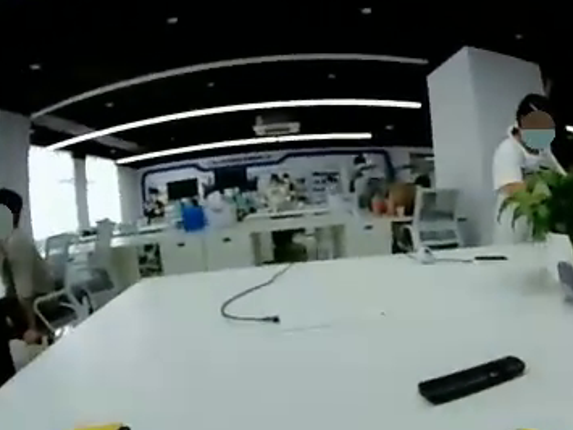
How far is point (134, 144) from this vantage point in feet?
17.330

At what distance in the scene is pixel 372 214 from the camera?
3.044 meters

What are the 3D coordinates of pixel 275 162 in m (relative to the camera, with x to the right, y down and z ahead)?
(-0.172, -0.772, 4.990)

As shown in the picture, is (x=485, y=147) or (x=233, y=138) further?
(x=233, y=138)

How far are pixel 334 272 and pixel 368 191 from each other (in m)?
2.440

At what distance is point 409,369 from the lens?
1.287 ft

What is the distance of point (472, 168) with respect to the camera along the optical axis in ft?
9.334

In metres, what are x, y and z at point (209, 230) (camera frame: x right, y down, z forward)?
(-0.692, 0.126, 2.997)

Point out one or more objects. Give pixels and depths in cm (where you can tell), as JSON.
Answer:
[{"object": "black remote control", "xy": [472, 379], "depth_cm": 32.0}, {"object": "white table", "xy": [275, 413], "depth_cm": 33.4}, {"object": "black cable", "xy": [271, 319]}]

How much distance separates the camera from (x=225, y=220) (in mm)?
3358

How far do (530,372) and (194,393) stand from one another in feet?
1.444

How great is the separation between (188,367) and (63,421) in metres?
0.212

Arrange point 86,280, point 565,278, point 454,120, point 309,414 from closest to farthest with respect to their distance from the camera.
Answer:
point 309,414 < point 565,278 < point 86,280 < point 454,120

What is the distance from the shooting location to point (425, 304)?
24.84 inches

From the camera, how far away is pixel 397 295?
2.341 ft

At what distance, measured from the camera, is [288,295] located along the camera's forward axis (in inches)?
31.89

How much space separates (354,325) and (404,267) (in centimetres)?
45.4

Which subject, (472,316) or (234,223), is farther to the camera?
(234,223)
